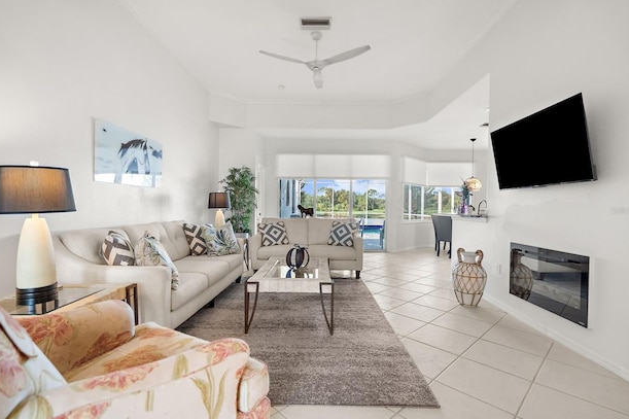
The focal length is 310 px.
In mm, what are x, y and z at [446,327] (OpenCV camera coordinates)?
(1201, 1078, 2820)

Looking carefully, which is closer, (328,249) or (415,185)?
(328,249)

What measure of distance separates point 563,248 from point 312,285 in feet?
6.87

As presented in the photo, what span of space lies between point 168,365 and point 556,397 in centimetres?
214

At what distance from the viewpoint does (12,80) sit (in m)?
2.15

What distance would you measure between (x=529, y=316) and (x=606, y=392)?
1113mm

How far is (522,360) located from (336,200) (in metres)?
5.68

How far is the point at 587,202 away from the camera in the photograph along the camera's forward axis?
2321 mm

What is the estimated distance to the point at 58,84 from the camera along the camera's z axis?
2.52 meters

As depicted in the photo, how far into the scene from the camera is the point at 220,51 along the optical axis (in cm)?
427

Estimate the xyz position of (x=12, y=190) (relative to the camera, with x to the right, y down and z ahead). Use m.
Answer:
(-1.61, -0.10, 1.68)

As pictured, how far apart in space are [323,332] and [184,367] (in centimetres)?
187

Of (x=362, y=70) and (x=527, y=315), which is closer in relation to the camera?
(x=527, y=315)

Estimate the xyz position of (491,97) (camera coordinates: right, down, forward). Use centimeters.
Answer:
(206, -131, 360)

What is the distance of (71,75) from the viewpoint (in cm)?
265

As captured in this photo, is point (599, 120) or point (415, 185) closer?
point (599, 120)

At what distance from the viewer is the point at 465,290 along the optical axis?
338cm

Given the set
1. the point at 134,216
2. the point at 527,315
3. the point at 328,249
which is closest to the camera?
the point at 527,315

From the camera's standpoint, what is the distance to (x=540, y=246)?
9.11ft

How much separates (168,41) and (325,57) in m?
2.07

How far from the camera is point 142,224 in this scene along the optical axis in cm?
340

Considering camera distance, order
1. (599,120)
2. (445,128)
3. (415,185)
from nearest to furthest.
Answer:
(599,120) → (445,128) → (415,185)

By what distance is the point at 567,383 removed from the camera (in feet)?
6.42
